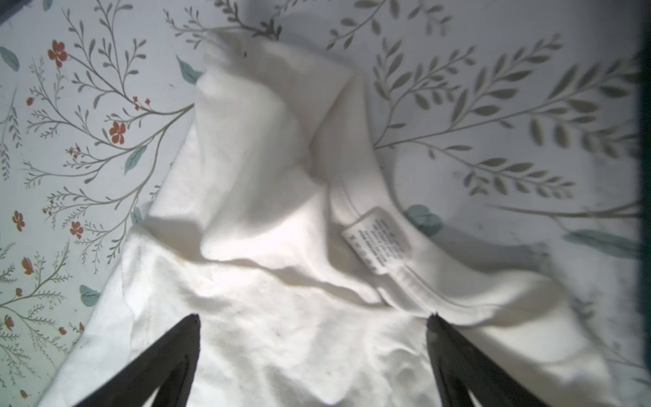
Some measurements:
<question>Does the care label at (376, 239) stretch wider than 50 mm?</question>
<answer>Nope.</answer>
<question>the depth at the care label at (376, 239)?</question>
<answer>Somewhere near 0.124 m.</answer>
